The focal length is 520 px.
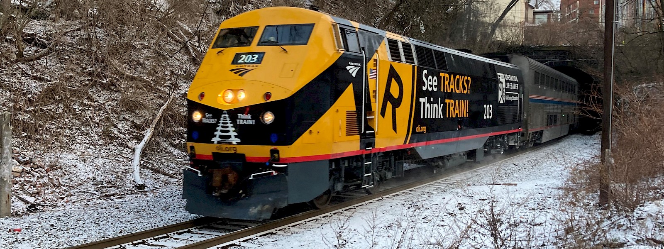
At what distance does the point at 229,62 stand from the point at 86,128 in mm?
6605

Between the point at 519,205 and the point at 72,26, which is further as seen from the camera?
the point at 72,26

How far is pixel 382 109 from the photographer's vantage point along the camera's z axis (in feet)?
30.2

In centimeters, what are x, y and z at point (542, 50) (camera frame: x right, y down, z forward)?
(1355, -477, 3316)

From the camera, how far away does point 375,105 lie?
29.5 feet

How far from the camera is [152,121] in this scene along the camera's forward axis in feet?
43.2

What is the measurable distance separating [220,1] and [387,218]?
1623 cm

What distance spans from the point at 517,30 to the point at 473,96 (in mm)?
33310

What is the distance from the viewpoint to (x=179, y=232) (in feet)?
23.9

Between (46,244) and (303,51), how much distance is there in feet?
14.2

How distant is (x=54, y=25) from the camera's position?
15.3 meters

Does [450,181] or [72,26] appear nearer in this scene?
[450,181]

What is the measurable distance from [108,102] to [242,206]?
828cm

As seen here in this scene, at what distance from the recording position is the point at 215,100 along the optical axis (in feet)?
25.2

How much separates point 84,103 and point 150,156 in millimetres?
2450

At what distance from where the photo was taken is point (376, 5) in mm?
24422

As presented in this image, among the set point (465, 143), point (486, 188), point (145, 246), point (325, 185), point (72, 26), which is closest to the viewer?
point (145, 246)

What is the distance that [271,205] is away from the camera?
24.5ft

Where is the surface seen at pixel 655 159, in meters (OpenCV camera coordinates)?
(6.45, 0.71, 10.26)

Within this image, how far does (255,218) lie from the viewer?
7.34 meters

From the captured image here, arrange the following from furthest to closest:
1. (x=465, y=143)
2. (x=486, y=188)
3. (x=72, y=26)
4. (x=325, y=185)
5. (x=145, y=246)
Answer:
(x=72, y=26)
(x=465, y=143)
(x=486, y=188)
(x=325, y=185)
(x=145, y=246)

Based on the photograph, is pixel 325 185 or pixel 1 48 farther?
pixel 1 48

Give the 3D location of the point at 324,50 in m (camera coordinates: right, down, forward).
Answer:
(-0.11, -1.13, 7.89)
